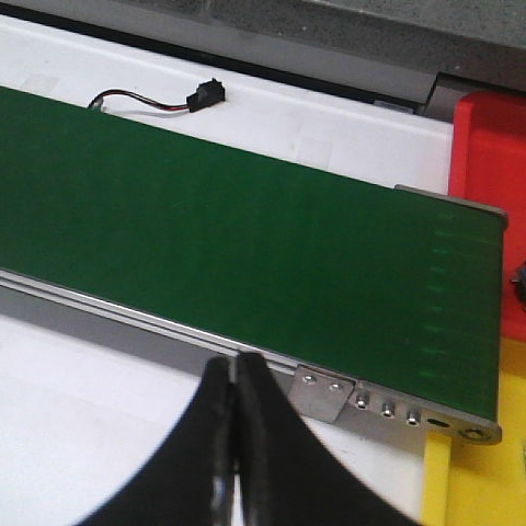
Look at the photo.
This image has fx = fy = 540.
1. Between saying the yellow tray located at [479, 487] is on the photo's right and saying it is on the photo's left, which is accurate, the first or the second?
the first
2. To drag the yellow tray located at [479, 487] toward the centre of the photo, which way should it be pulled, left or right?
left
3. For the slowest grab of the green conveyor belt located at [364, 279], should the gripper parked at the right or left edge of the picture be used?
left
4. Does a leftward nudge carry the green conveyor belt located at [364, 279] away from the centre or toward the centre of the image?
toward the centre
